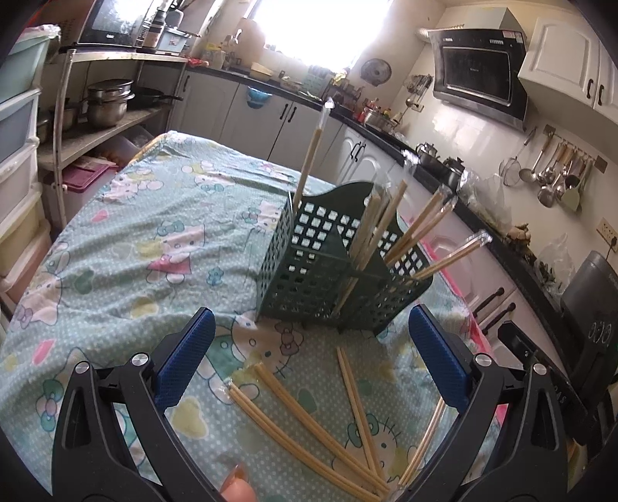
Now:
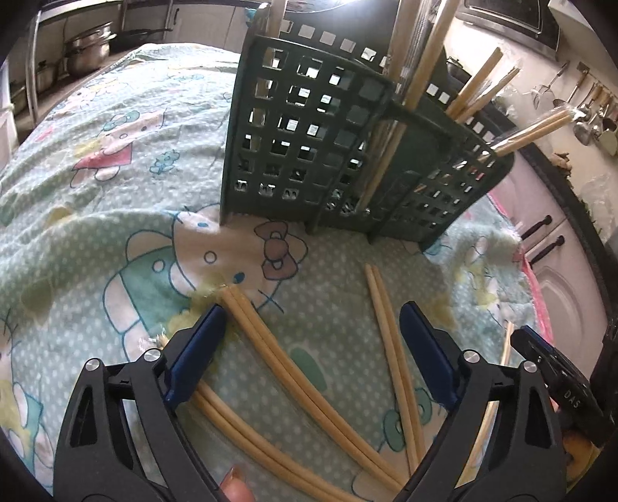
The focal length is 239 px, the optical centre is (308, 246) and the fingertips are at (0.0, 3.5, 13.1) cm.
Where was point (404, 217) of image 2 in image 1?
[361, 318]
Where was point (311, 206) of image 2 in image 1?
[306, 314]
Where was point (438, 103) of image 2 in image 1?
[389, 242]
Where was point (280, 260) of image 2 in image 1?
[289, 344]
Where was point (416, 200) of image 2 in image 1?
[367, 309]
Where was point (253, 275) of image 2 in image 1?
[275, 352]
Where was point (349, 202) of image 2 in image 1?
[328, 311]
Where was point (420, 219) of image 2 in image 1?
[372, 318]
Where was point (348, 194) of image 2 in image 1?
[328, 306]
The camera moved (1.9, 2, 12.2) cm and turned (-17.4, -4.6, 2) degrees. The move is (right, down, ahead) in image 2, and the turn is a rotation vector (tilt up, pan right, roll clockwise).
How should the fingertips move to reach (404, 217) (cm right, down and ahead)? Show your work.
Same point in image 1: (361, 318)
Lens distortion: too large to triangulate
Depth ≈ 16.4 cm
Right of the camera ≈ 7.1 cm
Down from the camera ≈ -2.1 cm
Offset = (right, down, depth) - fingertips = (7.1, -2.1, 16.4) - (0.0, 3.5, 13.1) = (7.1, -5.6, 3.3) cm
Would closing now pinch that exact spot? no
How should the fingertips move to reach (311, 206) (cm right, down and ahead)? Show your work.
Same point in image 1: (306, 314)
Lens distortion: too large to triangulate
Depth ≈ 14.5 cm
Right of the camera = (x - centre x) · depth / focal length = (311 - 308) · 14.5 / 239 = 0.2 cm
Down from the camera = (y - centre y) · depth / focal length = (206 - 246) · 14.5 / 239 = -2.4 cm
Offset = (right, down, depth) - fingertips = (0.2, -2.4, 14.5) - (0.0, 3.5, 13.1) = (0.2, -5.9, 1.4) cm
Would closing now pinch that exact spot? no
